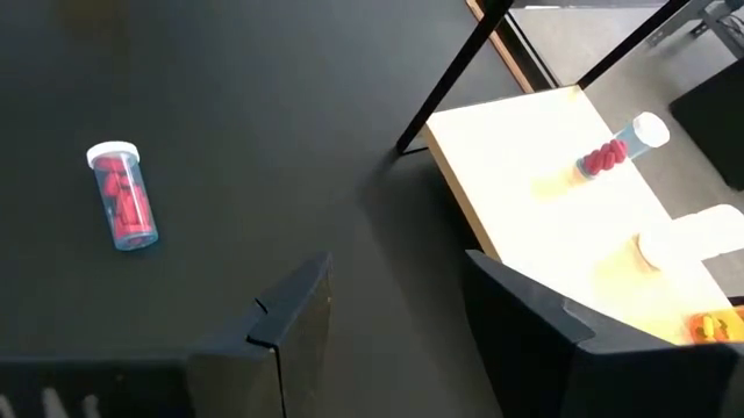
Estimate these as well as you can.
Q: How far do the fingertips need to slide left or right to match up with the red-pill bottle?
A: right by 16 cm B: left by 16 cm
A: B
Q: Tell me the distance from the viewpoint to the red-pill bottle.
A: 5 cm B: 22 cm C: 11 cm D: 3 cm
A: B
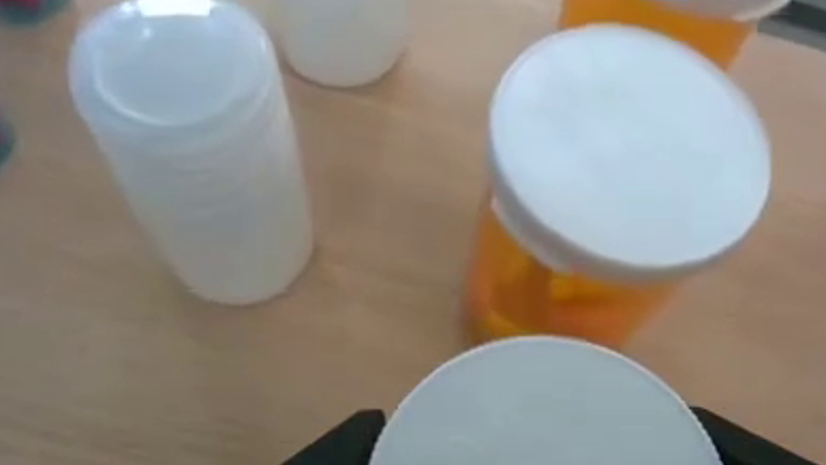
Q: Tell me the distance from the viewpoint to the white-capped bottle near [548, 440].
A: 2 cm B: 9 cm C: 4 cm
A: B
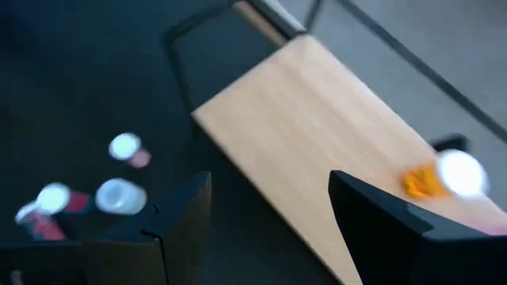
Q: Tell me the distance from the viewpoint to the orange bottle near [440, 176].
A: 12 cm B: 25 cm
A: B
